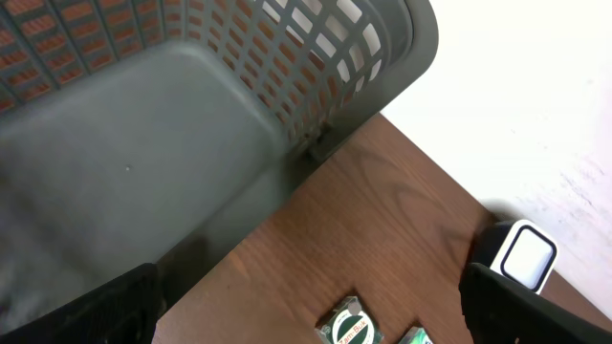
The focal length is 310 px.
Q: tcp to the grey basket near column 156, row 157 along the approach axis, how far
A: Roughly 10.3 in.
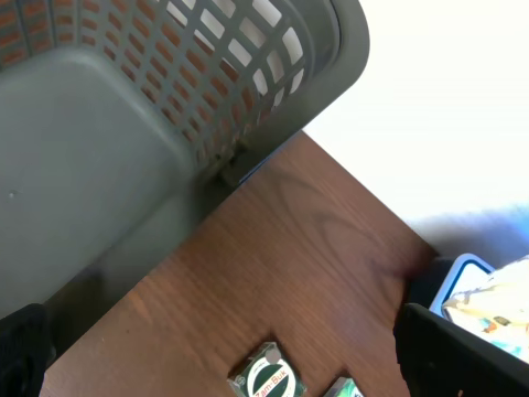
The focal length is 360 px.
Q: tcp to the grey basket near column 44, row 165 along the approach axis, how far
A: Roughly 10.7 in.
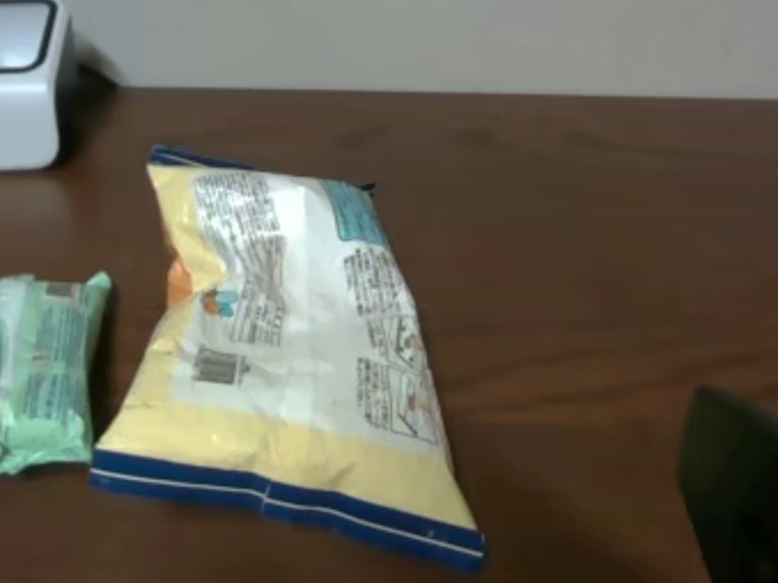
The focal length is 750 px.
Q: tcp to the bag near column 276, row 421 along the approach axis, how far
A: Roughly 4.7 in.
